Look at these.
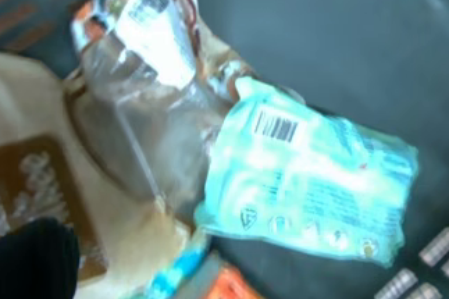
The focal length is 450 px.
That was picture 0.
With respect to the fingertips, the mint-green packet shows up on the right side of the frame.
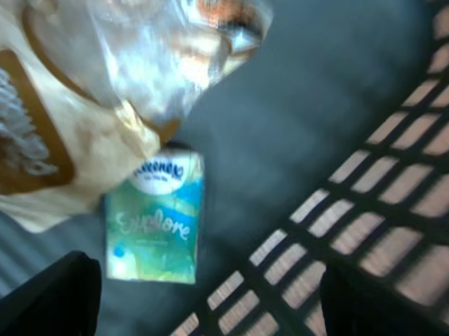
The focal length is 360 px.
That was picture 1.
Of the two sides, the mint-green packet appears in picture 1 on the left.
